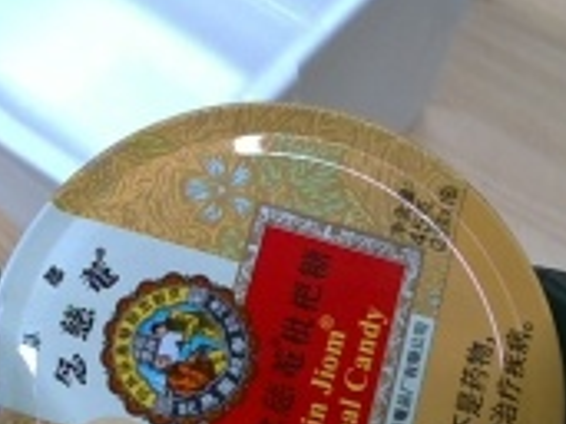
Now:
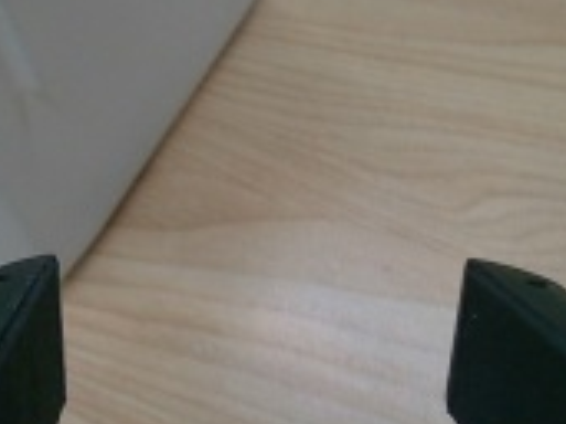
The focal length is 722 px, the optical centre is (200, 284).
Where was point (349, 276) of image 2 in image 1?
hidden
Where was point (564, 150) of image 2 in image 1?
out of view
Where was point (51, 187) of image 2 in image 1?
hidden
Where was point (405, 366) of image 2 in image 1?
out of view
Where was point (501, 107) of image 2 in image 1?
out of view
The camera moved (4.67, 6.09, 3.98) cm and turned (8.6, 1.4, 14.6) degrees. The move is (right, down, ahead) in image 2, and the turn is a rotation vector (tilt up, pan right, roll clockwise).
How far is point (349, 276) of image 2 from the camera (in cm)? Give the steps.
Match in image 1: hidden, so can't triangulate
Depth by eye ≈ 20.3 cm
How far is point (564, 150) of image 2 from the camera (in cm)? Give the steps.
Match in image 1: out of view, so can't triangulate
Depth by eye ≈ 21.0 cm
